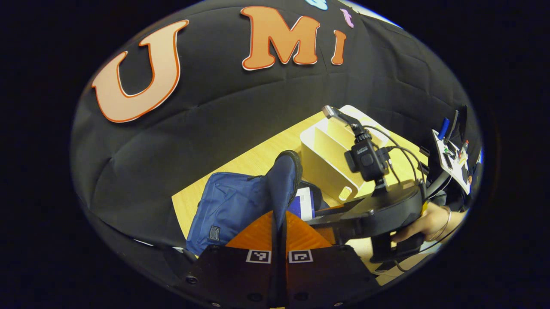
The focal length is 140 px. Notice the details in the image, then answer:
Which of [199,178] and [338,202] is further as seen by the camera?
[199,178]

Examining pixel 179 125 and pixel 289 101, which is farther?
pixel 289 101

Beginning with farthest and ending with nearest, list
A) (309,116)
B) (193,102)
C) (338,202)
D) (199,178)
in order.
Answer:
(309,116)
(199,178)
(338,202)
(193,102)

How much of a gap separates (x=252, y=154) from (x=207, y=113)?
12.01 inches

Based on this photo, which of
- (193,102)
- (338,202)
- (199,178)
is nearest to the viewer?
(193,102)

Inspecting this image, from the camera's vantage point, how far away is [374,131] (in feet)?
1.477

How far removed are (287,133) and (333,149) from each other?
325 mm

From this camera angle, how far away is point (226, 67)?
28.6 cm

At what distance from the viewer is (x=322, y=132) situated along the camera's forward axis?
413mm

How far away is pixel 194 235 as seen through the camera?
0.267m

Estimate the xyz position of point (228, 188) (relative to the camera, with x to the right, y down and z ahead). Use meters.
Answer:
(-0.133, 0.106, 0.378)

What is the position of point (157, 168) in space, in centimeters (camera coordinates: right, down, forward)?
(-41.2, 4.5, 35.5)

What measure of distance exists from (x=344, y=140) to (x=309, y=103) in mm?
310

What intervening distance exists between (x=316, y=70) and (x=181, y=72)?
56.2cm

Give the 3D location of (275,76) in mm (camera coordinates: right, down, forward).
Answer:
(4, -329, 415)

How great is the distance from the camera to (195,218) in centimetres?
30.5

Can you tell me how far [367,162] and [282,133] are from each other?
55.2cm

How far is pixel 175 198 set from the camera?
469 mm

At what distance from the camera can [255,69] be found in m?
0.346

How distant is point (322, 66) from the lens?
0.506 meters

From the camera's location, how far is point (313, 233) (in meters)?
0.090
